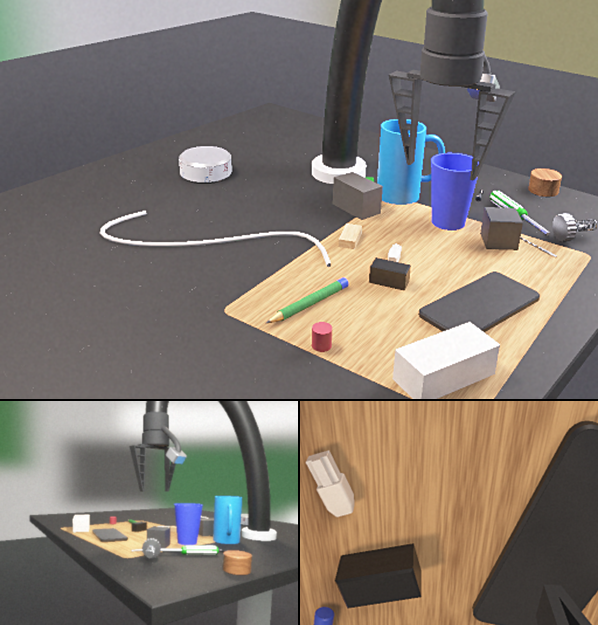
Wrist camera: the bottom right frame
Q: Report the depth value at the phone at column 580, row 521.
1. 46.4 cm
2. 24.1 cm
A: 2. 24.1 cm
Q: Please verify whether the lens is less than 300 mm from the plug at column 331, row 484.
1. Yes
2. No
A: 1. Yes
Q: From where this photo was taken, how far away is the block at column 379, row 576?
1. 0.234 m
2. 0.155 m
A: 1. 0.234 m
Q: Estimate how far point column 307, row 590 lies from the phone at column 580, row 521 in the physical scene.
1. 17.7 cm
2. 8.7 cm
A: 1. 17.7 cm
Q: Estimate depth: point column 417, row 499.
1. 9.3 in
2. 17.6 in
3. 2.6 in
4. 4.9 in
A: 1. 9.3 in
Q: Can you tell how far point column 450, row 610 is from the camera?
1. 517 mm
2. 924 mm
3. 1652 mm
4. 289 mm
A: 4. 289 mm
